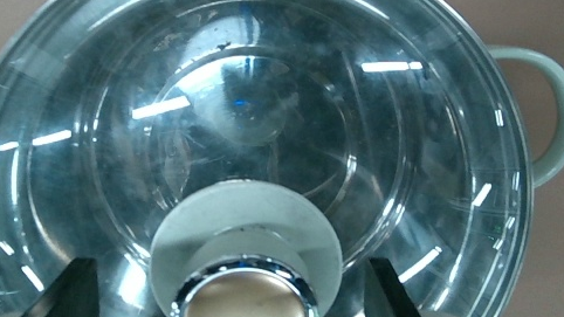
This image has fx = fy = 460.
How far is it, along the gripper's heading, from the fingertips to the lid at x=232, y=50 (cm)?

approximately 3.9 centimetres

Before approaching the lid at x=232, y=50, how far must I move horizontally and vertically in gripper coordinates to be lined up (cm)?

left 0.2 centimetres / up 7.9 centimetres

